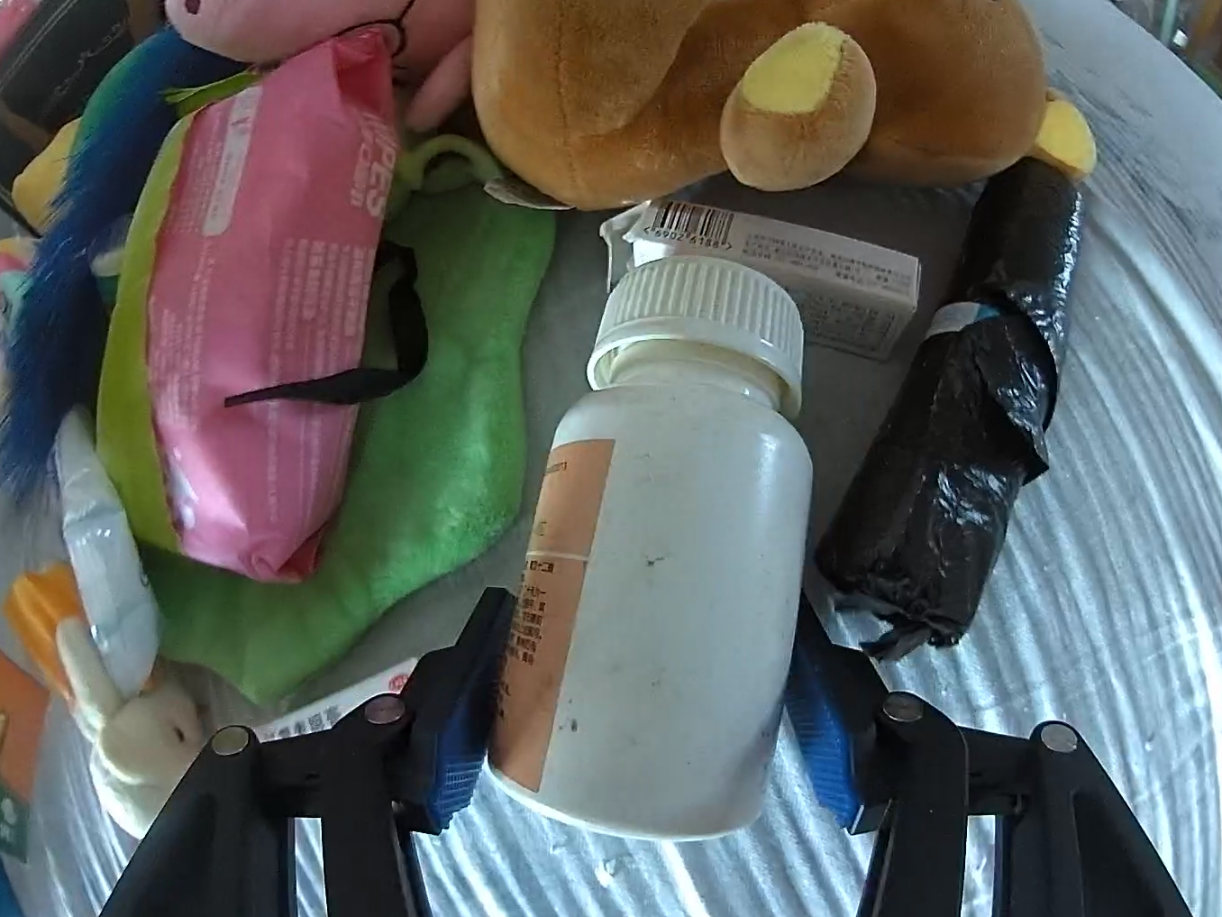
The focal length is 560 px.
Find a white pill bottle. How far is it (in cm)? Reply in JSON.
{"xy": [647, 658], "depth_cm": 7.7}
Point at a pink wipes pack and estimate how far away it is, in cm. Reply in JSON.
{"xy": [237, 328], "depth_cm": 9.6}
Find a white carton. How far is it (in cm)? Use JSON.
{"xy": [858, 292], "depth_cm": 12.0}
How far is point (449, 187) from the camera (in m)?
0.157
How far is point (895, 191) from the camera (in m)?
0.156
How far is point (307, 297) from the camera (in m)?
0.104
